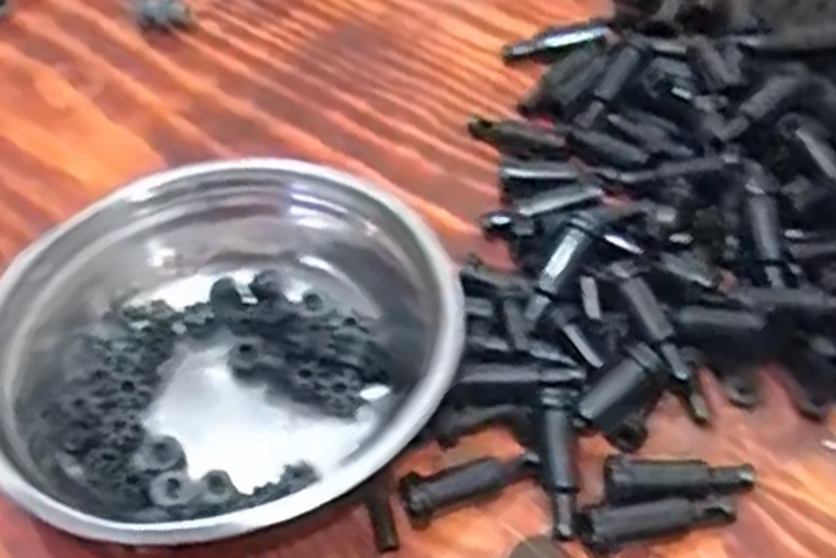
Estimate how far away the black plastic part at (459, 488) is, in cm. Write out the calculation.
Endpoints: (406, 513), (536, 456)
Actual size ≈ 6.5 cm
Size in the image = √((536 - 406)² + (513 - 456)²) = 142 px
Focal length ≈ 1060 px
Distance = focal length · actual size / size in the image = 1060 · 6.5 / 142 = 48.5 cm
